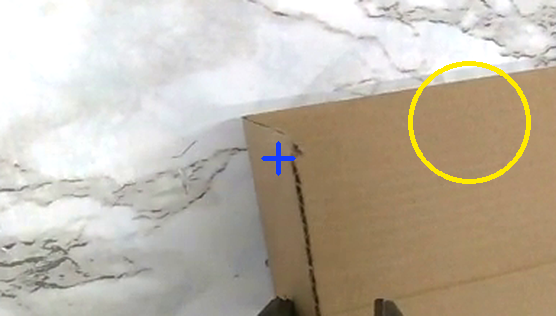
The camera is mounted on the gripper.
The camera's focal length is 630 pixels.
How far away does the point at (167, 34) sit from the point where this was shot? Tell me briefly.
The range from the camera to the point at (167, 34) is 17.2 centimeters.
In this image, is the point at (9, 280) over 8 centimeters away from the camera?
Yep
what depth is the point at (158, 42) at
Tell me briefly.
In this image, the depth of the point at (158, 42) is roughly 17.2 centimeters.
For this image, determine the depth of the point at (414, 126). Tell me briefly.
The point at (414, 126) sits 17.9 centimeters from the camera.
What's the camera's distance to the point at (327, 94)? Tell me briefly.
In this image, the depth of the point at (327, 94) is roughly 17.7 centimeters.
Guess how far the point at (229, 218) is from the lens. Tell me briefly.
The range from the camera to the point at (229, 218) is 17.4 centimeters.
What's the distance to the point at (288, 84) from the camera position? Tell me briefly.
Looking through the camera, the point at (288, 84) is about 17.6 centimeters away.
